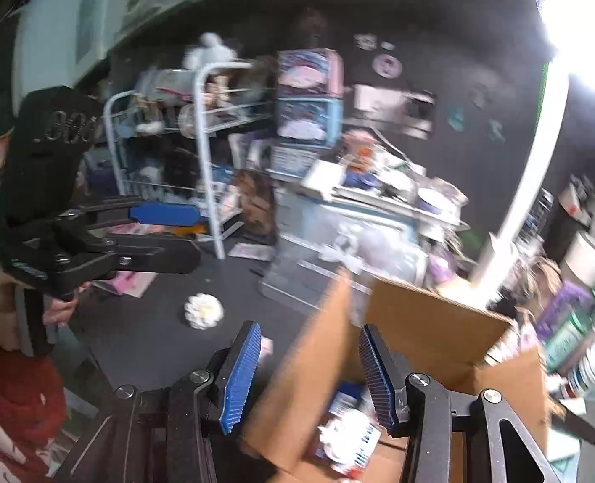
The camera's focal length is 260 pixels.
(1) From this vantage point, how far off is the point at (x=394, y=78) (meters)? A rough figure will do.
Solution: roughly 0.42 m
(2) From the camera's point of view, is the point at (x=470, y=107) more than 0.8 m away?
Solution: no
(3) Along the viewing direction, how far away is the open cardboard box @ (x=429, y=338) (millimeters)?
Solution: roughly 198 mm
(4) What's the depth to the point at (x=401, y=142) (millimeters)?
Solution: roughly 481 mm
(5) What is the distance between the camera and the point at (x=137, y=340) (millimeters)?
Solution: roughly 334 mm
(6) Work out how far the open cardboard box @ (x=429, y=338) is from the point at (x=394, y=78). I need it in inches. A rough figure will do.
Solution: roughly 19 in
